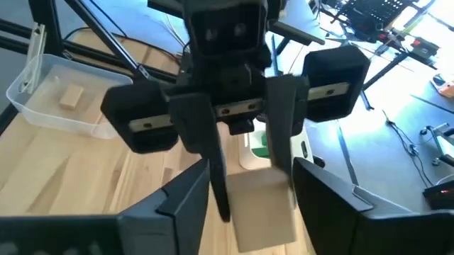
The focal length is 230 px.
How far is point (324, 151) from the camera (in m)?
2.186
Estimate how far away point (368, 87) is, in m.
3.293
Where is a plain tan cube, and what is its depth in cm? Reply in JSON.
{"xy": [259, 192], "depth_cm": 11.3}
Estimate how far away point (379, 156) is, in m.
2.496
